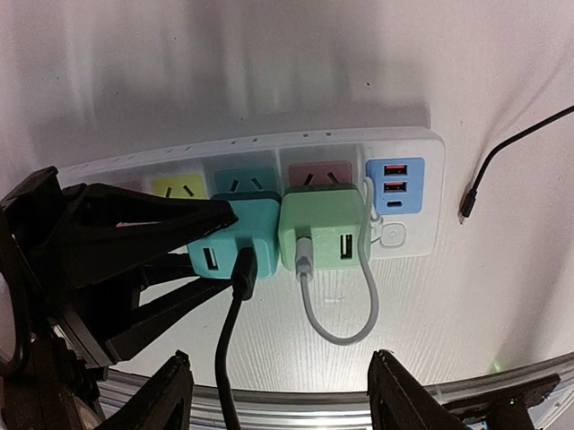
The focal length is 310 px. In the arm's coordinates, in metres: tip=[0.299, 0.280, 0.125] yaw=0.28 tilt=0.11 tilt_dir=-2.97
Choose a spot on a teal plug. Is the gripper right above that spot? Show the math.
Teal plug: at (238, 235)
Spot straight below the gripper: (297, 210)
Gap right in the picture ≈ -0.023 m
Gap up in the picture ≈ 0.022 m, after correcting for the viewing angle (in raw pixels, the point is below the landing spot)
Picture right, in the arm's axes = (cos(yaw), sin(yaw)) = (cos(0.28), sin(0.28)) = (0.961, 0.276)
Picture up, in the arm's axes = (-sin(yaw), cos(yaw)) = (-0.276, 0.961)
Move = gap right × picture right + gap up × picture up = -0.023 × (0.961, 0.276) + 0.022 × (-0.276, 0.961) = (-0.028, 0.015) m
Goal = tip + move = (0.299, 0.280) + (-0.028, 0.015) = (0.271, 0.295) m
Distance to move = √((-0.028)² + 0.015²) = 0.032 m
Lined up (within 0.02 m)? 0.032 ≥ 0.02, so no
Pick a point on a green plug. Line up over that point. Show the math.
Green plug: at (325, 228)
Spot straight below the gripper: (297, 210)
Gap right in the picture ≈ 0.015 m
Gap up in the picture ≈ 0.027 m, after correcting for the viewing angle (in raw pixels, the point is below the landing spot)
Picture right, in the arm's axes = (cos(yaw), sin(yaw)) = (cos(0.28), sin(0.28)) = (0.961, 0.276)
Picture up, in the arm's axes = (-sin(yaw), cos(yaw)) = (-0.276, 0.961)
Move = gap right × picture right + gap up × picture up = 0.015 × (0.961, 0.276) + 0.027 × (-0.276, 0.961) = (0.007, 0.030) m
Goal = tip + move = (0.299, 0.280) + (0.007, 0.030) = (0.306, 0.310) m
Distance to move = √(0.007² + 0.030²) = 0.031 m
Lined up before moving (within 0.02 m)? 0.031 ≥ 0.02, so no
